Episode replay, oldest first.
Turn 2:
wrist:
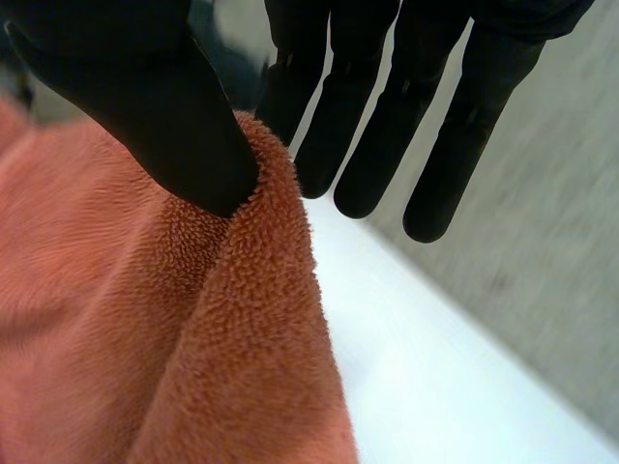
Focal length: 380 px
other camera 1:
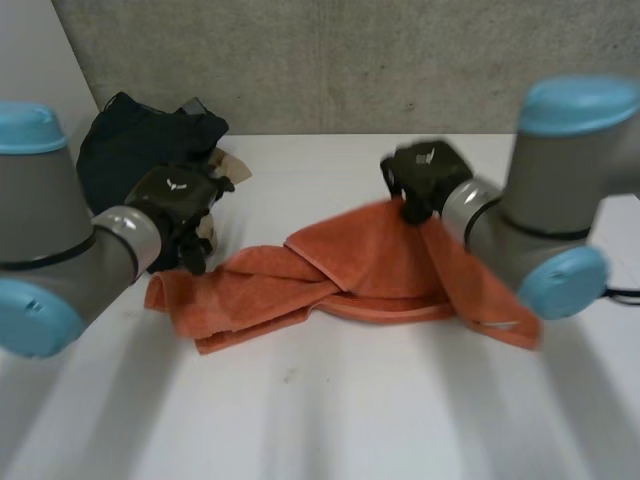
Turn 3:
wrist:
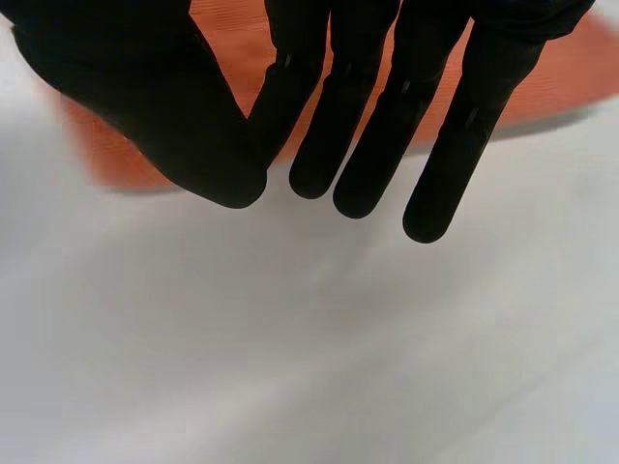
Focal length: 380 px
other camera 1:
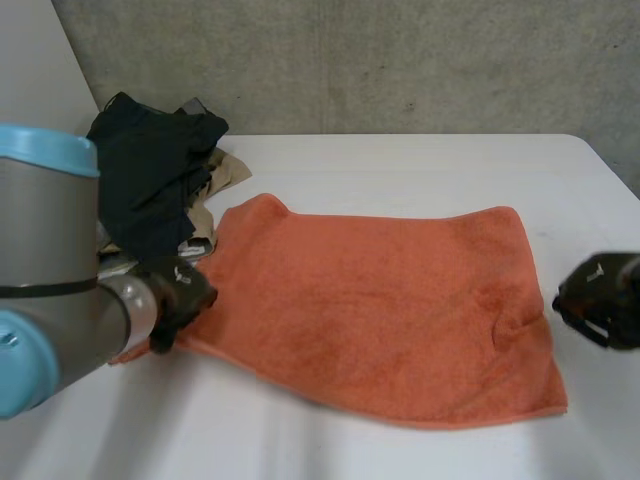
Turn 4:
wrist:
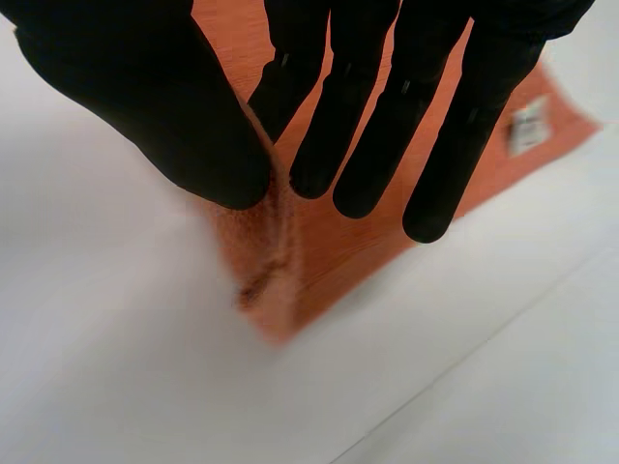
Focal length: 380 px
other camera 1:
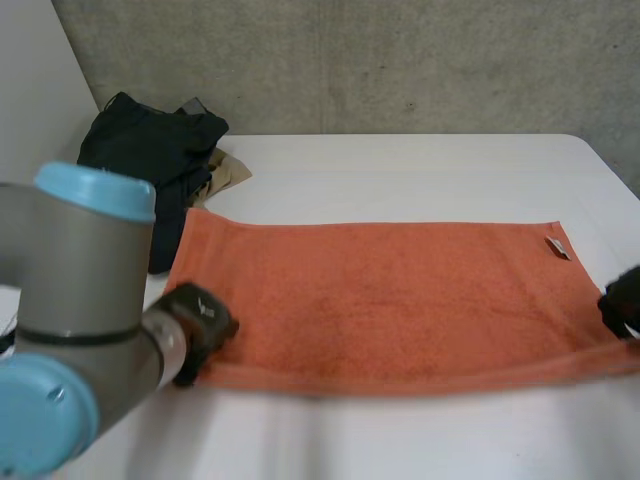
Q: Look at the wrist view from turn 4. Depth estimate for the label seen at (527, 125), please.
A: 291 millimetres
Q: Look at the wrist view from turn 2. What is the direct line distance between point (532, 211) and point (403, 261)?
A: 203 millimetres
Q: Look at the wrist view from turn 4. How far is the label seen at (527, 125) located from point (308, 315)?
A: 230 millimetres
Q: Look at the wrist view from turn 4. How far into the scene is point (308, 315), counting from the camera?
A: 202 millimetres
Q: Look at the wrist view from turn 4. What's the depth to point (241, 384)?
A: 184 millimetres
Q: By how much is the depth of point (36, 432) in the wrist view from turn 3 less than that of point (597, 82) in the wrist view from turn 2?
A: 270 millimetres
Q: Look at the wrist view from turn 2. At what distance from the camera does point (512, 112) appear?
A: 510 millimetres
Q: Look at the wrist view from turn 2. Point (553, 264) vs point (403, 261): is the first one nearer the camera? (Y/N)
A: Y
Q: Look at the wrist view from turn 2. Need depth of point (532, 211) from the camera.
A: 515 millimetres
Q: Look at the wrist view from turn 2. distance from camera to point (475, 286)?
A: 573 millimetres
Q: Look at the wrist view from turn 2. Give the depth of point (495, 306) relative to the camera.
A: 558 millimetres
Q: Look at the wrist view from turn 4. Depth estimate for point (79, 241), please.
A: 185 millimetres
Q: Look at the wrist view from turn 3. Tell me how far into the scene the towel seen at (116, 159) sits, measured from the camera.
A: 214 millimetres
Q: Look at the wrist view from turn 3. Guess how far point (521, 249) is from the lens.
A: 274 millimetres
